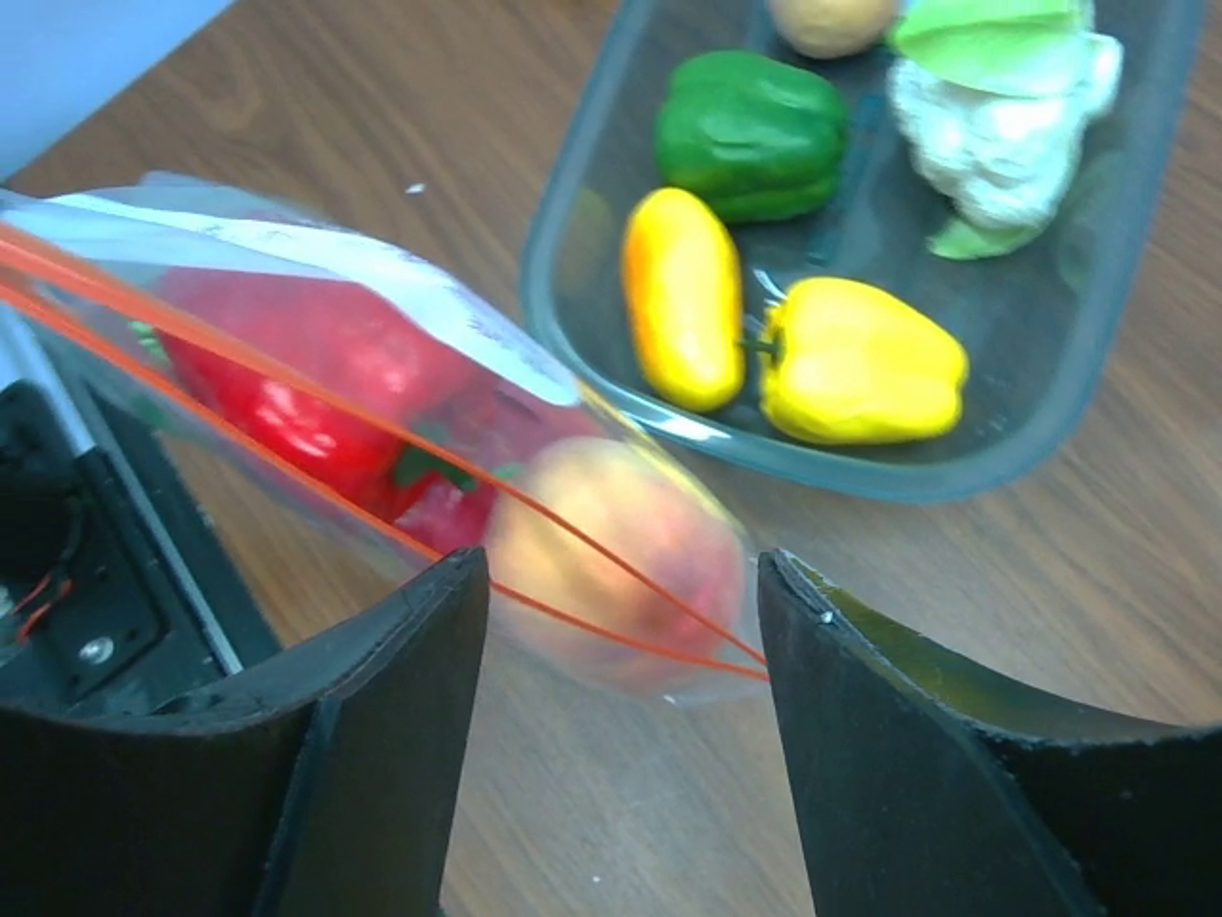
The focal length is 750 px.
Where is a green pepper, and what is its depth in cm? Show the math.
Position in the image: (753, 128)
Edges: (662, 110), (838, 171)
Size in pixels = sqrt((838 - 662)**2 + (171 - 110)**2) = 186 px
Physical size ~ 9.1 cm
Depth = focal length * physical size / size in pixels = 750 * 9.1 / 186 = 36.7 cm
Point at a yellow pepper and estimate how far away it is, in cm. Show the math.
Position in the image: (860, 371)
Edges: (760, 361), (967, 361)
Size in pixels = 967 - 760 = 207 px
Physical size ~ 9.3 cm
Depth = focal length * physical size / size in pixels = 750 * 9.3 / 207 = 33.7 cm
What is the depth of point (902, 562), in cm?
36.4
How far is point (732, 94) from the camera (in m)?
0.35
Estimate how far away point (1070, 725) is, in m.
0.06
